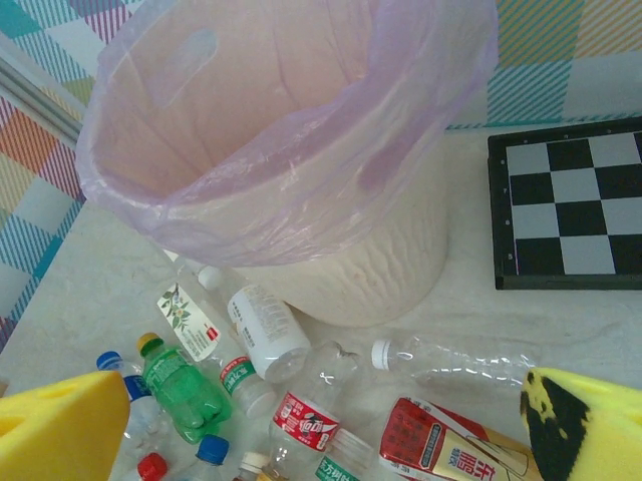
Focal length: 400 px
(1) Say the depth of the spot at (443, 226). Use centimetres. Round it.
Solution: 39 centimetres
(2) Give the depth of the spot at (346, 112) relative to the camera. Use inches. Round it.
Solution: 8 inches
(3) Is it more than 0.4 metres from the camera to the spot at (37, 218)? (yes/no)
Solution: yes
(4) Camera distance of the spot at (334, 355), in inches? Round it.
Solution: 16 inches
